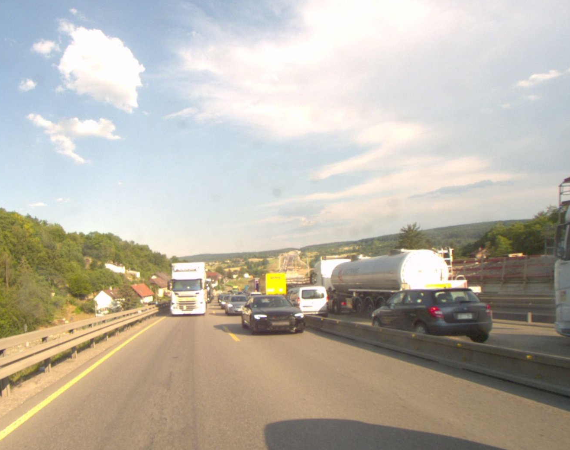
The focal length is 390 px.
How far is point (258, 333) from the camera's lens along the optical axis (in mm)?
15152

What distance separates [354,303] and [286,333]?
805 centimetres

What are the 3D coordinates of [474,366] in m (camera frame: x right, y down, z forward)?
(3.14, 2.48, 7.39)

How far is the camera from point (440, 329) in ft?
34.3

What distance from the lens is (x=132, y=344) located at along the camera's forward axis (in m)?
12.3

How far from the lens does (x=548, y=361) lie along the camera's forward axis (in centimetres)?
276

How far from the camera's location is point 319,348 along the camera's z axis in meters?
11.4

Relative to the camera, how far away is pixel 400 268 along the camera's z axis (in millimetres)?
18690

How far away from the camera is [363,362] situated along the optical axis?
912cm

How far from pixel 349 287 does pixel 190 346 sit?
547 inches

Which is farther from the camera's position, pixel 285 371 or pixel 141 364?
pixel 141 364

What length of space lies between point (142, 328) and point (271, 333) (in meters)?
7.43

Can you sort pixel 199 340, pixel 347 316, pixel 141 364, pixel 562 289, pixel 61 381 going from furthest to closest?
pixel 347 316 > pixel 199 340 > pixel 562 289 > pixel 141 364 > pixel 61 381

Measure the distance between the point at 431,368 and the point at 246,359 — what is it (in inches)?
156

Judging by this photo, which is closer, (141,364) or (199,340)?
(141,364)

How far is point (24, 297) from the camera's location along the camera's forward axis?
203 feet

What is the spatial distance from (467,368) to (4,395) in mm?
8031

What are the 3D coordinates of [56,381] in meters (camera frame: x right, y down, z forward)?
(-4.60, 3.09, 6.78)

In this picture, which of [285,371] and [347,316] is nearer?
[285,371]

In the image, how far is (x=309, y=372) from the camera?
7962 millimetres

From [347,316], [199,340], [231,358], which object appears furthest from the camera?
[347,316]

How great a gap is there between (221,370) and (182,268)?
20.4 metres

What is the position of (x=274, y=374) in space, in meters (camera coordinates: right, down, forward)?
(-0.21, 2.96, 7.63)
